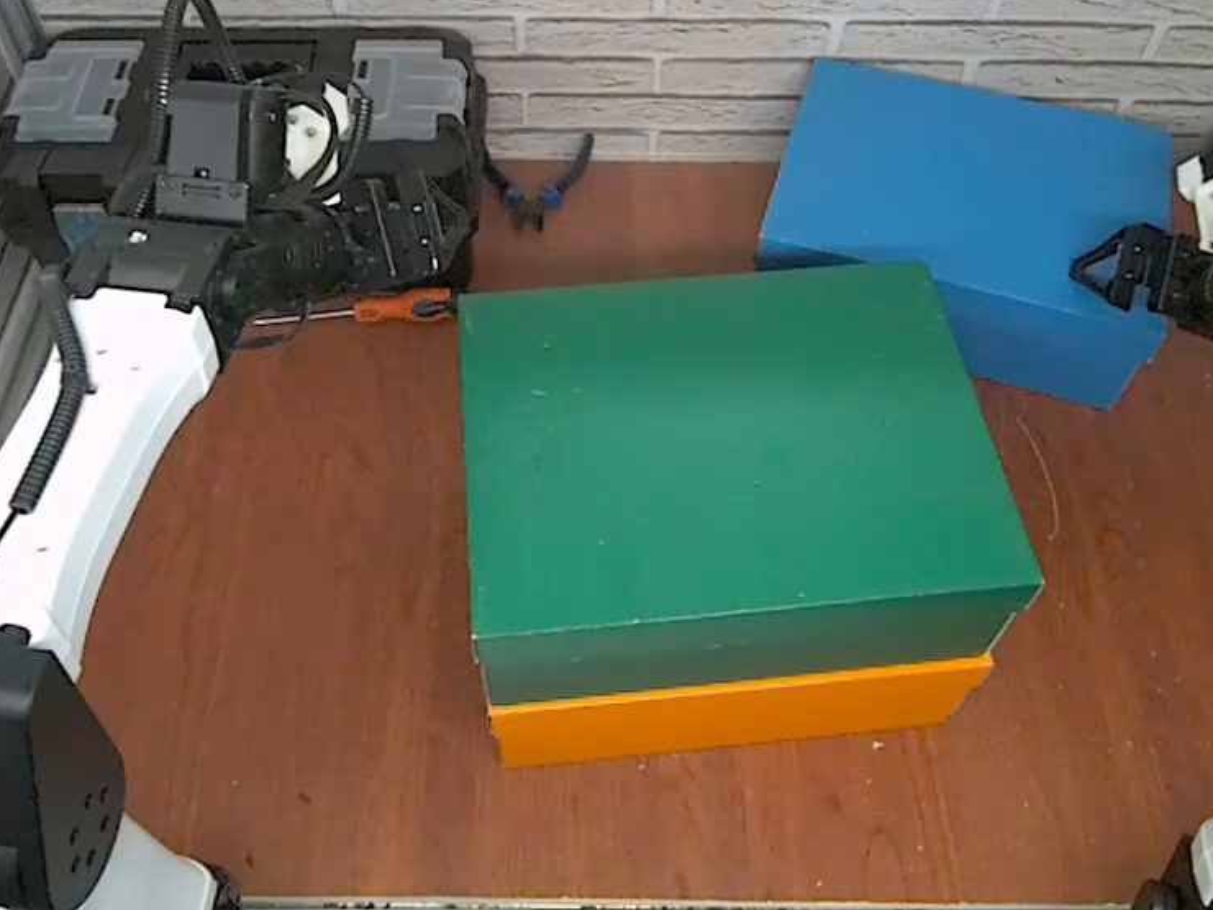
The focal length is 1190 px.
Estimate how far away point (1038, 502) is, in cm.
99.4
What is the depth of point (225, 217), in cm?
62.6
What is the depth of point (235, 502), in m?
0.982
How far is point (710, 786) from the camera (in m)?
0.847
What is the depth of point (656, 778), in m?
0.853
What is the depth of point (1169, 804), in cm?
84.5
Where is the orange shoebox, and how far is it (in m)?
(531, 730), 0.783 m
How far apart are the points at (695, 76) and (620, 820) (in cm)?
69.1
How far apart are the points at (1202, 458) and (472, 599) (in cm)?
68.5
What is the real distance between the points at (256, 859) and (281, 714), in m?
0.101
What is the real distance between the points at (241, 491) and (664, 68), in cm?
56.8
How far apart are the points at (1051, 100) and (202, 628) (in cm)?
92.2
